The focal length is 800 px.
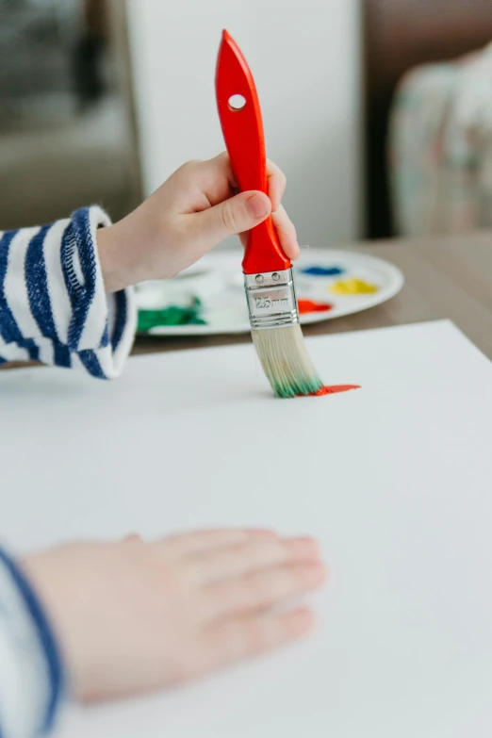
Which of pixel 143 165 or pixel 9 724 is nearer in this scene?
pixel 9 724

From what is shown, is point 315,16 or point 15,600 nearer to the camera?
point 15,600

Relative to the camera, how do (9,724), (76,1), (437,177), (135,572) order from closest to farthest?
(9,724)
(135,572)
(437,177)
(76,1)

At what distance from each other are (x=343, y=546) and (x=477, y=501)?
0.26 feet

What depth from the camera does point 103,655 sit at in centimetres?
30

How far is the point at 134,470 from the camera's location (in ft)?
1.59

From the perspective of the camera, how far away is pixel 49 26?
226 centimetres

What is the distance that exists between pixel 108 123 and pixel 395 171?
84 cm

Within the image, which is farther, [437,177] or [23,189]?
[23,189]

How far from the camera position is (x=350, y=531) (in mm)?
402

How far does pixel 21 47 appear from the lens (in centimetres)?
228

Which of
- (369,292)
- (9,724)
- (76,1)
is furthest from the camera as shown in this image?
(76,1)

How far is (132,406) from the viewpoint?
1.90ft

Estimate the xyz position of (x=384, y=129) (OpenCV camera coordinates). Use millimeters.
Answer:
(381, -660, 2219)

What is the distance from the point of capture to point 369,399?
557 millimetres

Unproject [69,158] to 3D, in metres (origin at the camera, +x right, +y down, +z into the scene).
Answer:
(-0.53, -0.63, 2.41)

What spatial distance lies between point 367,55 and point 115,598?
210 cm

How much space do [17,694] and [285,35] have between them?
2.12 metres

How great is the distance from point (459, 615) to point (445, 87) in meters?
1.75

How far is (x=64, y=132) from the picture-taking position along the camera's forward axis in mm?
2387

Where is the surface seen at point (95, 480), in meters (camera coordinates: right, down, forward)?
(-0.09, 0.07, 0.48)

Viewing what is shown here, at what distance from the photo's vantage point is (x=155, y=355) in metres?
0.68

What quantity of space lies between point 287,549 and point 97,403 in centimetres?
26
